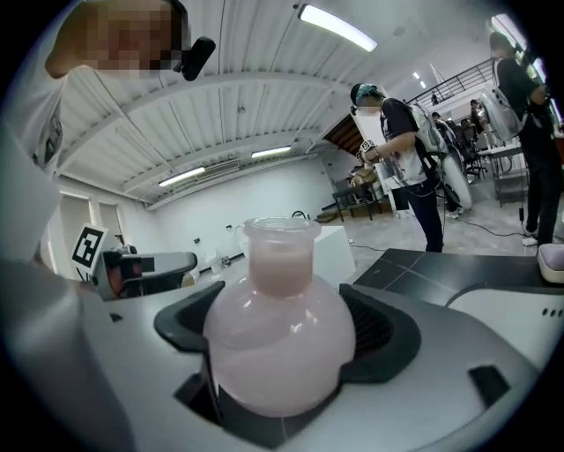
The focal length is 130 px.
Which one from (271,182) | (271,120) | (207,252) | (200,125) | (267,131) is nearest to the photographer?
(200,125)

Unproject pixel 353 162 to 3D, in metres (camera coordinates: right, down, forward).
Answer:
(2.593, -2.058, 4.152)

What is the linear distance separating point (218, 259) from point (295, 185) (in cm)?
358.5

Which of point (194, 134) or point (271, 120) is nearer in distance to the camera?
point (194, 134)

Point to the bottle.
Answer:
(279, 327)

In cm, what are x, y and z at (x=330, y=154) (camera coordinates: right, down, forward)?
(202.7, -266.7, 486.7)

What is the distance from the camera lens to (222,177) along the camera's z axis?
3.660 m

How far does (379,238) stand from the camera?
175.2 centimetres

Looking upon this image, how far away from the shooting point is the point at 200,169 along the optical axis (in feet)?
8.888

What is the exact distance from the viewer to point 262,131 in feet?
9.138

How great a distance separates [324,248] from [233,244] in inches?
137.58

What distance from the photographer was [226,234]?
13.233 feet

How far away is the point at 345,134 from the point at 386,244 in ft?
11.503

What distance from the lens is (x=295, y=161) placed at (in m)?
4.798

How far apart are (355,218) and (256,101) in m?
3.379

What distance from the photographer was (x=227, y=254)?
4035 mm

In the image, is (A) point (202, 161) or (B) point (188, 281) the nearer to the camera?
(B) point (188, 281)

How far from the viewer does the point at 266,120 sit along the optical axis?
7.961 ft
